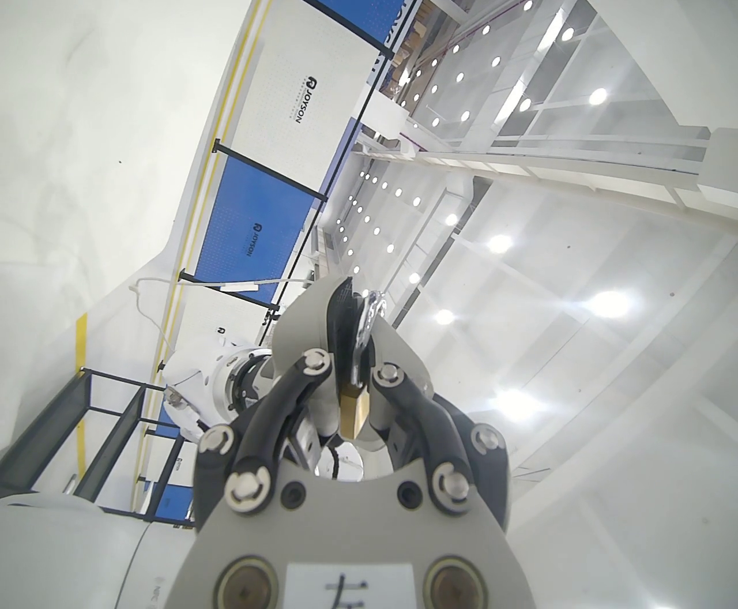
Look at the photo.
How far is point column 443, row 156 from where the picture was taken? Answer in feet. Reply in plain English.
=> The camera is 28.9 ft from point column 443, row 156.
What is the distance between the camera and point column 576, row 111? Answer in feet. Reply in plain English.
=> About 21.4 ft.
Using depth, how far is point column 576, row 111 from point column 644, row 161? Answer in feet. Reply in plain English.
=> They're about 8.6 ft apart.
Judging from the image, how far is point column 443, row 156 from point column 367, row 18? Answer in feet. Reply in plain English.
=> Roughly 23.8 ft in a straight line.
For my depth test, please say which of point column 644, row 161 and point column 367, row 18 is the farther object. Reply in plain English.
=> Point column 644, row 161 is farther.
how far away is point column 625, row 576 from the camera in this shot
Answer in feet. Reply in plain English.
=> Roughly 11.9 ft.
